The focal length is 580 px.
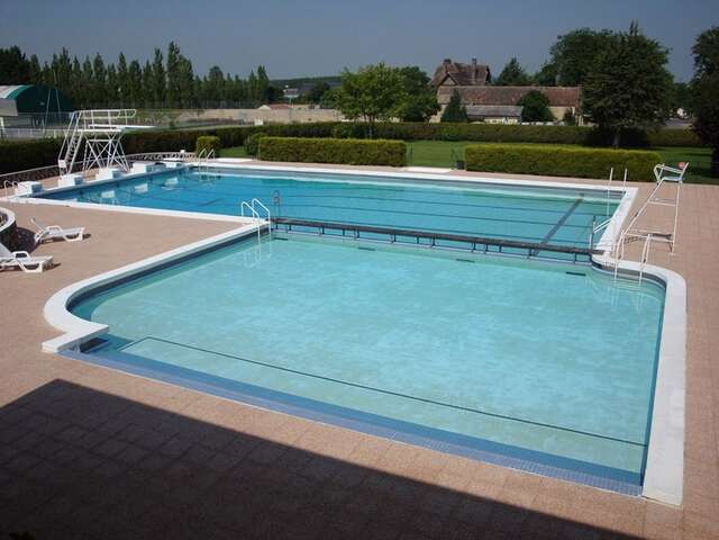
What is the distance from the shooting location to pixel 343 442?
16.4 feet

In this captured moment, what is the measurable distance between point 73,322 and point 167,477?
389 cm

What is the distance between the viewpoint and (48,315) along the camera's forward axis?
7.72 meters

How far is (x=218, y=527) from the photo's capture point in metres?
3.93

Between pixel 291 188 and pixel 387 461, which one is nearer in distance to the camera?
pixel 387 461

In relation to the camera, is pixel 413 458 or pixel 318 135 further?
pixel 318 135

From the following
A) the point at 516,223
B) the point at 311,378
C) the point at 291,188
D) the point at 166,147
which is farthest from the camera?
the point at 166,147

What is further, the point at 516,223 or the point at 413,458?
the point at 516,223

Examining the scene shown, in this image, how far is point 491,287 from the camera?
1012 cm

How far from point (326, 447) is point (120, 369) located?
9.20 feet

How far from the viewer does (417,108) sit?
48.4 m

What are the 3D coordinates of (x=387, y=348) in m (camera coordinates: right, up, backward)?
(0.37, -1.05, -7.79)

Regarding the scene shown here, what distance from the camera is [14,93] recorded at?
44594 millimetres

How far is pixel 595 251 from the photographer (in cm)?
1105

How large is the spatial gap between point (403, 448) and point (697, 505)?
2.20 metres

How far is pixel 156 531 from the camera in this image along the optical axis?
12.8 feet

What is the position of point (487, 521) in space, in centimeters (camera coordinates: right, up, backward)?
(87, -172, -397)

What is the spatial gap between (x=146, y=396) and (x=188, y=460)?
4.42 feet

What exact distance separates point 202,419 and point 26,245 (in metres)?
8.35

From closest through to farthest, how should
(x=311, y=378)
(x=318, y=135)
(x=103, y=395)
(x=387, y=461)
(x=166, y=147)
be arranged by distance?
(x=387, y=461) < (x=103, y=395) < (x=311, y=378) < (x=166, y=147) < (x=318, y=135)

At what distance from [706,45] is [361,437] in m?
93.0

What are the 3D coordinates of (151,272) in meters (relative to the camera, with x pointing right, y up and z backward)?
(-3.73, -0.05, -10.38)

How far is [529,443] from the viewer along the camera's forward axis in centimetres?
567
